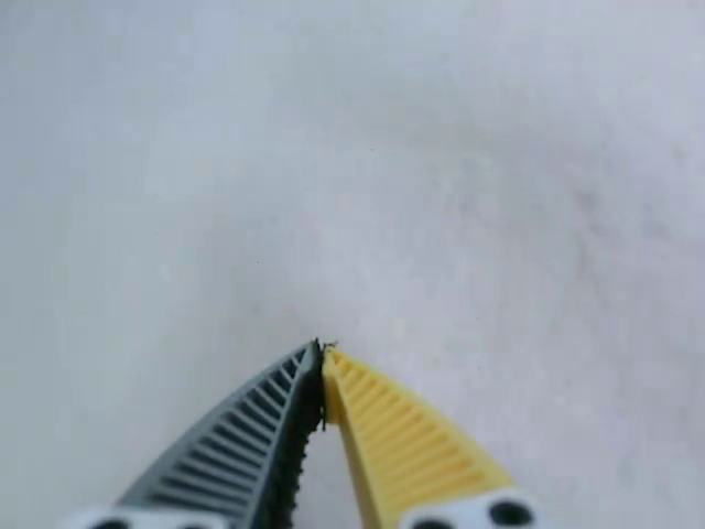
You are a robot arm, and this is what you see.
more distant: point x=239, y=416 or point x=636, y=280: point x=636, y=280
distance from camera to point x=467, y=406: 16 cm
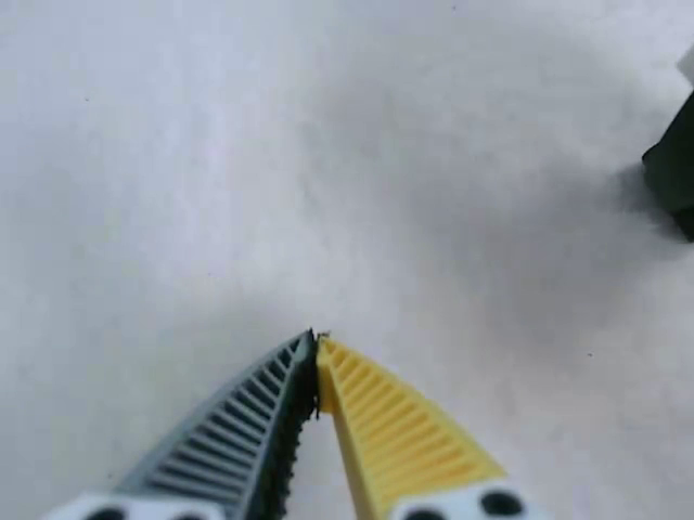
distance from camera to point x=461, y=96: 18 cm
